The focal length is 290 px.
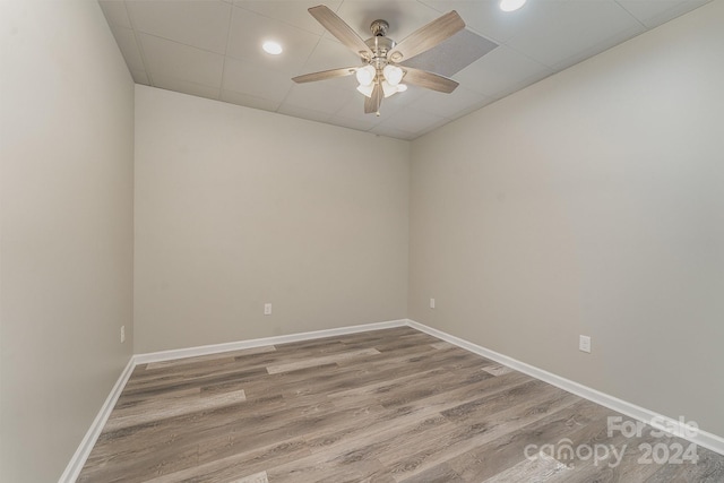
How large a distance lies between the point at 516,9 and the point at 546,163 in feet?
4.12

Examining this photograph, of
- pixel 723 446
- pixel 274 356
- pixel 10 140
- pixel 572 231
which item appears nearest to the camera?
pixel 10 140

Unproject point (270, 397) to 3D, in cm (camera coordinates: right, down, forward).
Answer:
(-69, 118, 222)

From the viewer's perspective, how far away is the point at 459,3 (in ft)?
5.83

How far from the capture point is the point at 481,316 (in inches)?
123

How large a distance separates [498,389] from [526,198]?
169 centimetres

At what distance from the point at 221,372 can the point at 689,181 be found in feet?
12.2

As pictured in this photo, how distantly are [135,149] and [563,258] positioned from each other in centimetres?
392

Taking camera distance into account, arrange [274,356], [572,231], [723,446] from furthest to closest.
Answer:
[274,356] → [572,231] → [723,446]

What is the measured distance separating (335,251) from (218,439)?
2.29m

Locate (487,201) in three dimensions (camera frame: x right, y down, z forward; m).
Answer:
(1.32, -0.42, 3.09)

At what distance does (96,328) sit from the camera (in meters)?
1.78

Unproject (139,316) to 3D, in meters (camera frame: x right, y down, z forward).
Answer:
(-2.08, 0.70, 2.75)

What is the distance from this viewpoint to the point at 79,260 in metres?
1.54

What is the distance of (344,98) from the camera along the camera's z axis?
297 centimetres

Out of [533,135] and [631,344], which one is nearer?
[631,344]

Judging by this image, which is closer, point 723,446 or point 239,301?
point 723,446

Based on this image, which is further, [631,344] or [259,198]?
[259,198]

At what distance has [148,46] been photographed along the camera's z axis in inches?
87.0

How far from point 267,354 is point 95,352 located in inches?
59.6

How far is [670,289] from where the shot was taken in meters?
1.88

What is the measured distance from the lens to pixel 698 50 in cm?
178

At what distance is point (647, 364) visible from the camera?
197cm
